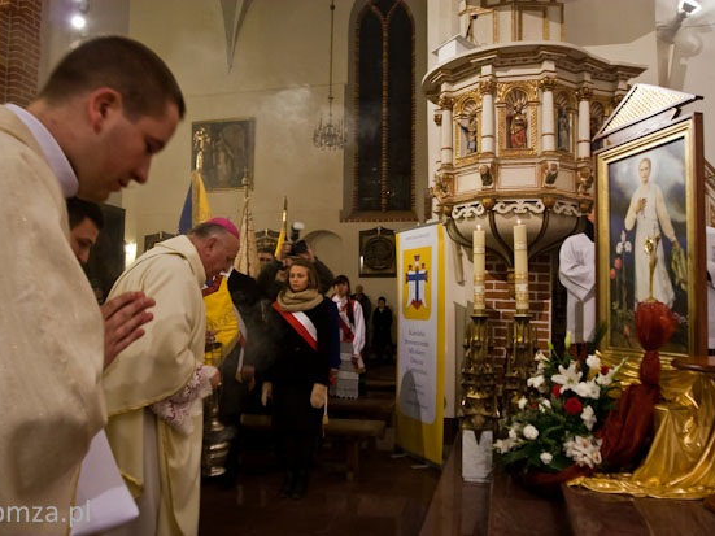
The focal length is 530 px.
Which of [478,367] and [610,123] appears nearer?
[610,123]

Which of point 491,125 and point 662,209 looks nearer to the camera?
point 662,209

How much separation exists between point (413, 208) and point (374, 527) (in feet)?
29.6

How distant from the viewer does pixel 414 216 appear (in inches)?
458

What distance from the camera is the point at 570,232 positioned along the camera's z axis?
4.12 m

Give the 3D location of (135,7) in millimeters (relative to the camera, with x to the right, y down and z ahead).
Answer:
(-2665, -3132, 6356)

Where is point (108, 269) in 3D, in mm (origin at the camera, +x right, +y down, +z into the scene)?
(-2119, 11, 4501)

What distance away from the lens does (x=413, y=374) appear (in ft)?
15.4

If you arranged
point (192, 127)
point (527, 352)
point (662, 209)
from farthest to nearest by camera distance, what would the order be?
point (192, 127) → point (527, 352) → point (662, 209)

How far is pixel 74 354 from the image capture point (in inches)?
27.7

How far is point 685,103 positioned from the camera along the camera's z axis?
2436 mm

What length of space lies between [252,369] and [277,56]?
8577mm

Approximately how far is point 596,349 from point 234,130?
8.77m

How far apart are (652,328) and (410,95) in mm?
10120

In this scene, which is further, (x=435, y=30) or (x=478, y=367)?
(x=435, y=30)

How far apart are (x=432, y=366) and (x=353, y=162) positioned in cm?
798

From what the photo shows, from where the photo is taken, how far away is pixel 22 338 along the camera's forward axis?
67cm

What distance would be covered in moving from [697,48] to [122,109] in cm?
716

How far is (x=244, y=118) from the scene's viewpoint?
33.5ft

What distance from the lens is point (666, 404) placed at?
2.35 meters

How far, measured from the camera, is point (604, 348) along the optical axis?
2.92 m

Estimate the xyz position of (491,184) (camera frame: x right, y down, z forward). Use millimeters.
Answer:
(1006, -625, 3986)

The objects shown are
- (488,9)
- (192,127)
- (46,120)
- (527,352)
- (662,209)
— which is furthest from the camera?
(192,127)
